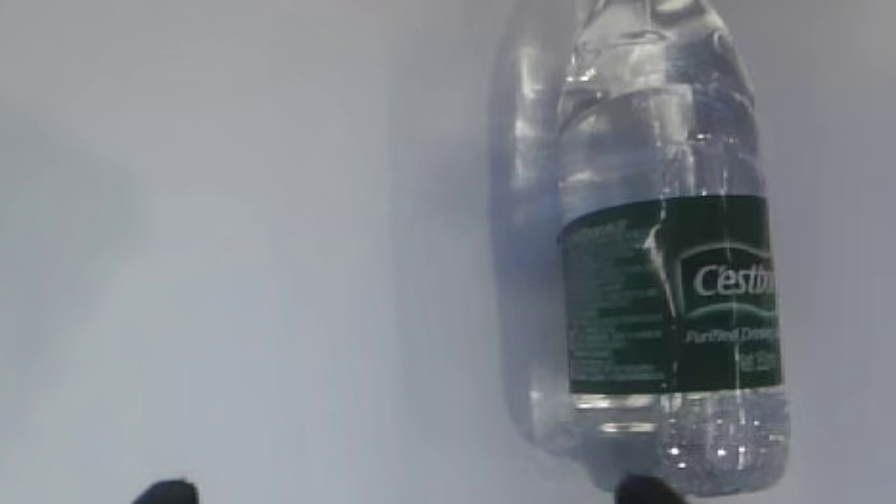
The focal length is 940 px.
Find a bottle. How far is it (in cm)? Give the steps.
Pixel: (678, 397)
Endpoints: (561, 203), (763, 183)
Apparent size = √((763 - 561)² + (203 - 183)²) = 203 px
Physical size ≈ 5.7 cm
Depth = focal length · physical size / apparent size = 940 · 5.7 / 203 = 26.4 cm
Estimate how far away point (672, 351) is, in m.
0.259
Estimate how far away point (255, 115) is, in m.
0.310
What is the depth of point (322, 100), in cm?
31.2
